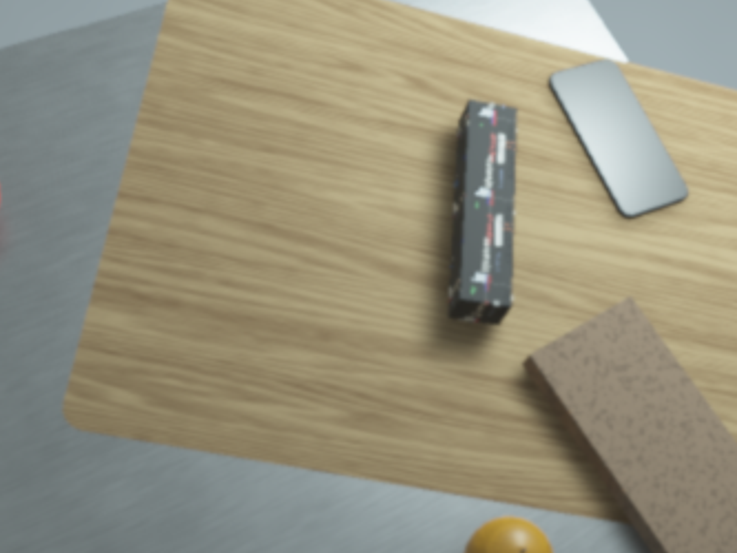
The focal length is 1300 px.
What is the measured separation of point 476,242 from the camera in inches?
40.86

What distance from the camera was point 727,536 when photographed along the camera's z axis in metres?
0.99

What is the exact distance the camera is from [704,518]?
0.99 m

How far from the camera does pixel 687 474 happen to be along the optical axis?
3.289 feet

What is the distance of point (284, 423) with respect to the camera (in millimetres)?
982

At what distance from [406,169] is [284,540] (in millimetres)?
334

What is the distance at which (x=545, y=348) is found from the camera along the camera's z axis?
1.03 meters

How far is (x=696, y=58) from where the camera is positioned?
212.9cm

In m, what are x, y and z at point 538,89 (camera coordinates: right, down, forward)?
(0.154, -0.169, 1.165)

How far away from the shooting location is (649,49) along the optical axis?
2116 mm

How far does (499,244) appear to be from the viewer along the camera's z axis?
104.1cm

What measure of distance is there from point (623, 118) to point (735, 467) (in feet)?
1.11

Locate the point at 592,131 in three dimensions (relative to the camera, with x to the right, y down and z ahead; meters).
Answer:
(0.200, -0.130, 1.146)

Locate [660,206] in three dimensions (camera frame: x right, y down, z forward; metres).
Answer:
(0.258, -0.062, 1.127)
